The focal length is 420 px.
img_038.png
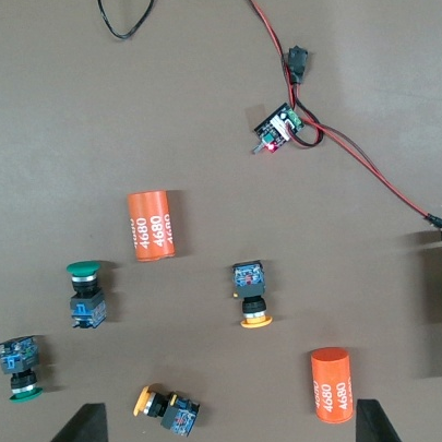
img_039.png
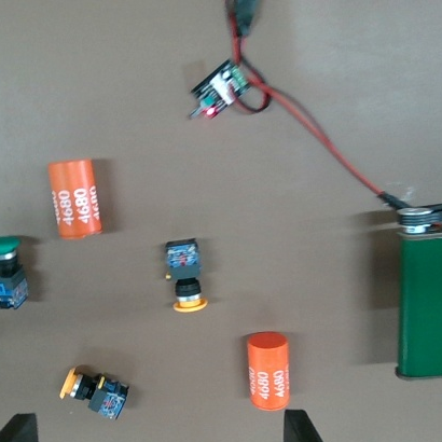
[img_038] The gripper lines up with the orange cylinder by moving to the left.
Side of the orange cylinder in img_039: left.
